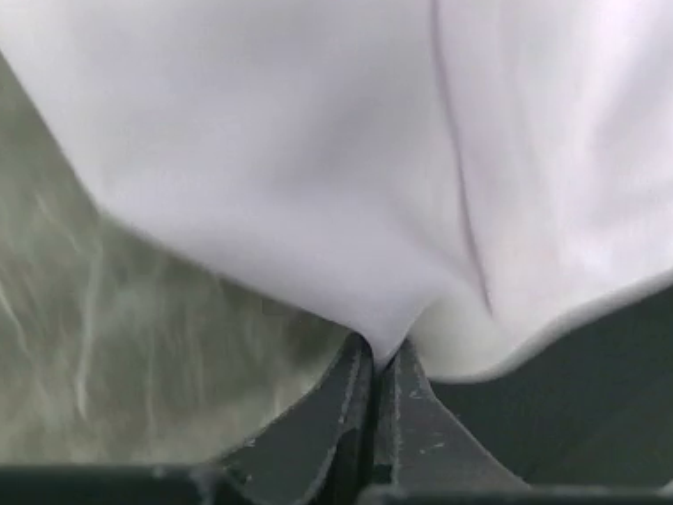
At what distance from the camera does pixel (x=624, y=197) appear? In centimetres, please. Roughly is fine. 17 cm
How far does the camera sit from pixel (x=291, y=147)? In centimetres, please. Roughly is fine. 16 cm
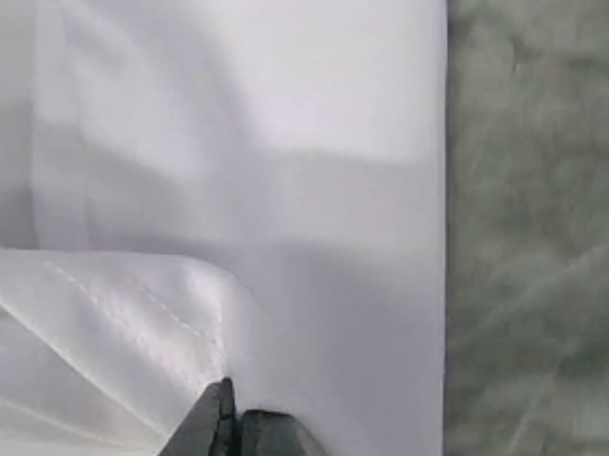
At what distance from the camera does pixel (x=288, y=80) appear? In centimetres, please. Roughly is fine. 20 cm
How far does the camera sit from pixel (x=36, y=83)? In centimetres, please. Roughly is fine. 20 cm
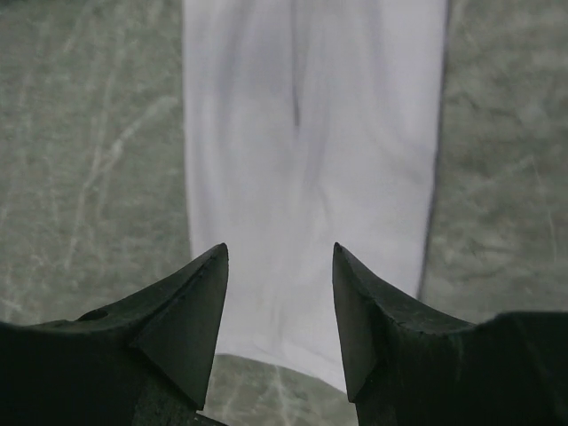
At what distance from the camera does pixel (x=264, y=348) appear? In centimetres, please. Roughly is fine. 31 cm
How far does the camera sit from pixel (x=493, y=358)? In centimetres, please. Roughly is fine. 4 cm
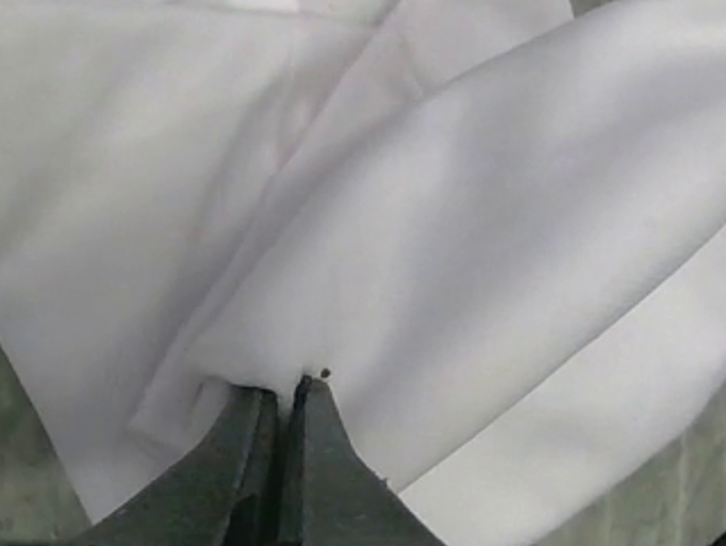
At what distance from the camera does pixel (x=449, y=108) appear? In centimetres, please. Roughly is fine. 19 cm
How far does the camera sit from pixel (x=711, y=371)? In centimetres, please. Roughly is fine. 25 cm
